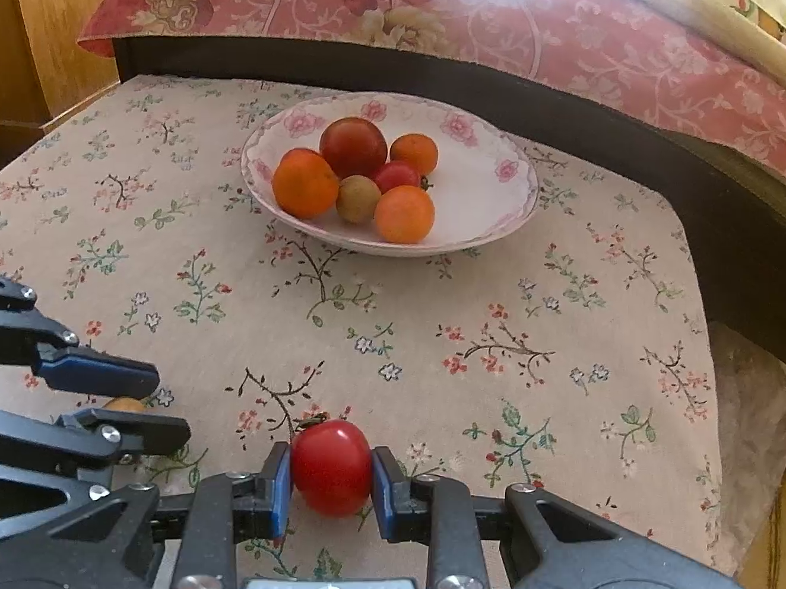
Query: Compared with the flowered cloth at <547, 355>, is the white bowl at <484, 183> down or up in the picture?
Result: up
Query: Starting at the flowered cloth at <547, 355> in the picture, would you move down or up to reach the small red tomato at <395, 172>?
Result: up
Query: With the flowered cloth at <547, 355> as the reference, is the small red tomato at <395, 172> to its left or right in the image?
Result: left
